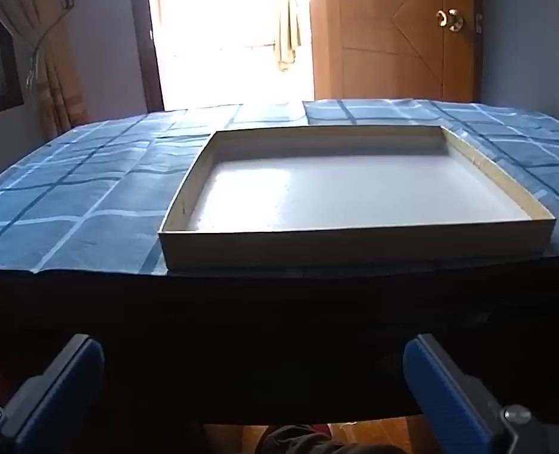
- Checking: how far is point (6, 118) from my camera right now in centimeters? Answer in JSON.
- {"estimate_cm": 114.4}
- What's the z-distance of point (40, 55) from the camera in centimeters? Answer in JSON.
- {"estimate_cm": 105.8}
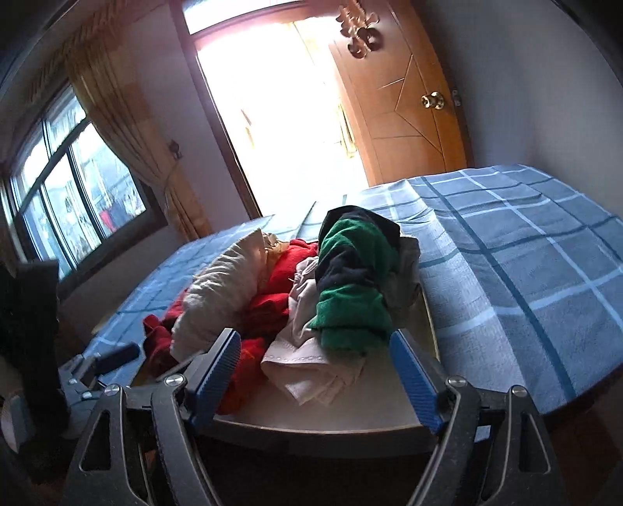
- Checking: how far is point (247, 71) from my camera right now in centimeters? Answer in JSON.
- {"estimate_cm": 153.0}
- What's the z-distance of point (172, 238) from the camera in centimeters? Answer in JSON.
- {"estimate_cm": 131.9}
